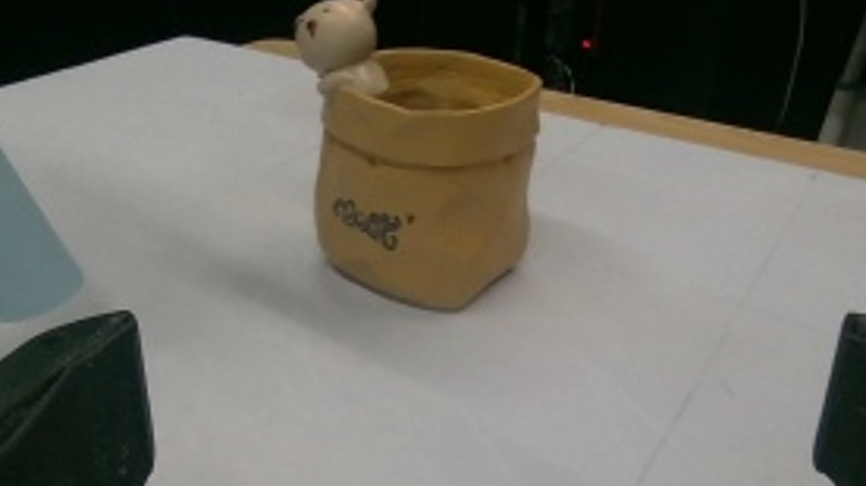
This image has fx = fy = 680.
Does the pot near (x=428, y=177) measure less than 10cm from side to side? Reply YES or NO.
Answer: YES.
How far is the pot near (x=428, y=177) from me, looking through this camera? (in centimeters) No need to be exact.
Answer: 23
